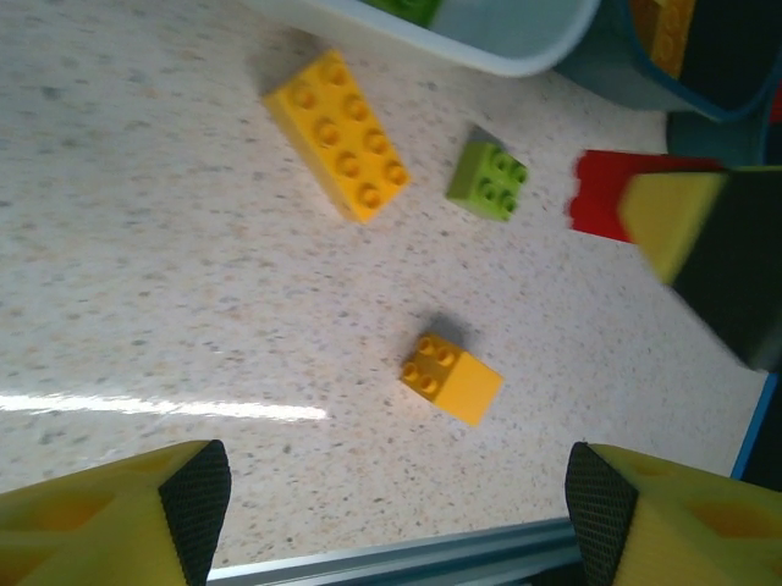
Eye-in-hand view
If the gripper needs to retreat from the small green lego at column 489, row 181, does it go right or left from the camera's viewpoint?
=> left
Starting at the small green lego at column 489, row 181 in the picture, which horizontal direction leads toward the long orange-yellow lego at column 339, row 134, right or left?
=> left
